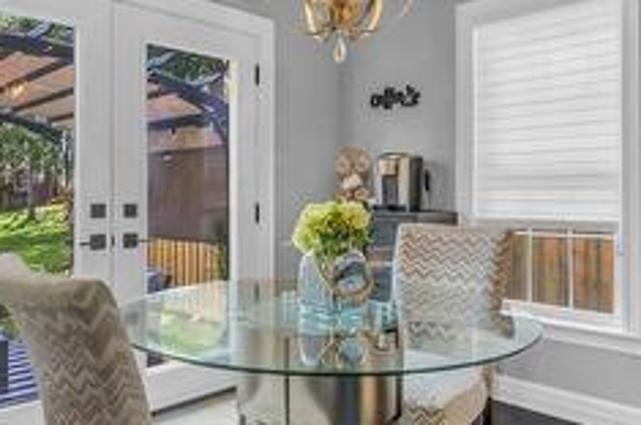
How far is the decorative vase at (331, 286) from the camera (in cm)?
194.7
